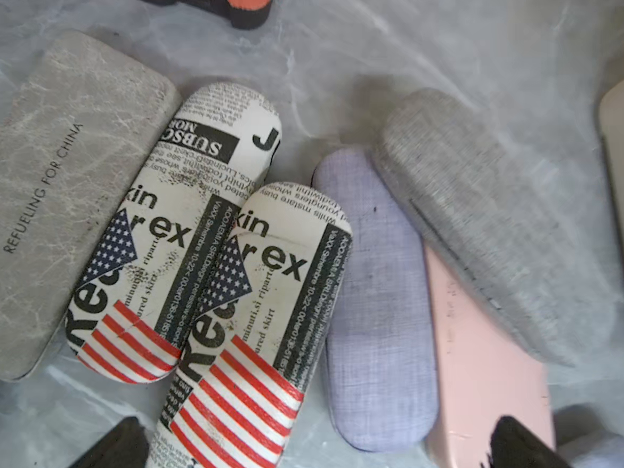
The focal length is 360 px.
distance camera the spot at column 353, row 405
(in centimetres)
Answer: 18.7 centimeters.
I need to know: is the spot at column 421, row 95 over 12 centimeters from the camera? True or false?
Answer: True.
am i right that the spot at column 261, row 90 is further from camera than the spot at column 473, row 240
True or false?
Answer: True.
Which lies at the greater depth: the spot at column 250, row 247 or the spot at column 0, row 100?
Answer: It would be the spot at column 0, row 100.
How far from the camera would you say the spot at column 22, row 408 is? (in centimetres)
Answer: 18.4 centimeters, roughly.
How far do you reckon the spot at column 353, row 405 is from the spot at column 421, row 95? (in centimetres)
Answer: Looks like 16.0 centimeters.
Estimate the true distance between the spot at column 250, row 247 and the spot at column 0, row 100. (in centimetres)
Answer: Close to 17.5 centimeters.
